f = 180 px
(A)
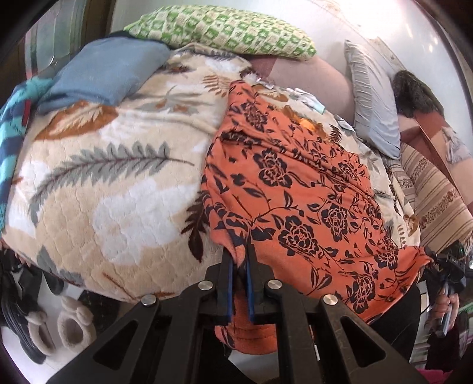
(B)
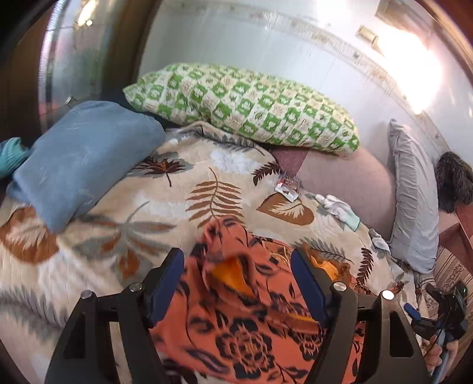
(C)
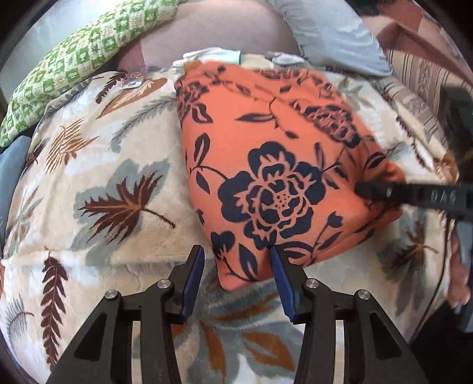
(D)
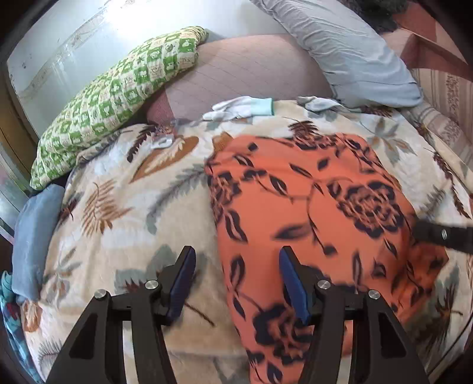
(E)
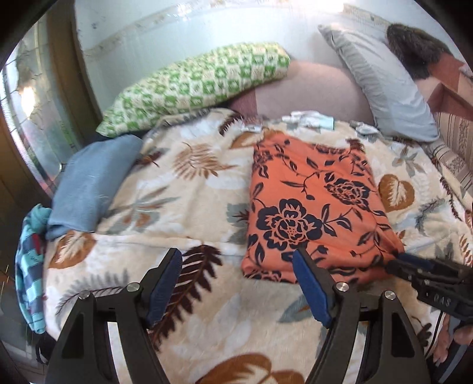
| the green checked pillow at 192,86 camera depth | 45.4 cm |
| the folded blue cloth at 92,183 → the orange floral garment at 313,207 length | 45.8 cm |
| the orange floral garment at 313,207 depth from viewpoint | 22.1 cm |
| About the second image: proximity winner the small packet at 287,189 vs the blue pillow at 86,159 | the blue pillow |
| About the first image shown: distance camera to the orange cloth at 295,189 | 29.8 cm |
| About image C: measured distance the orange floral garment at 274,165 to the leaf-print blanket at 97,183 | 21.9 cm |
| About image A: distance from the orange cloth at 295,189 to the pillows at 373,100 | 69.2 cm |
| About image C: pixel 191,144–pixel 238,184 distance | 5.8 cm |
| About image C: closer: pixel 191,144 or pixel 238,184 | pixel 238,184 |
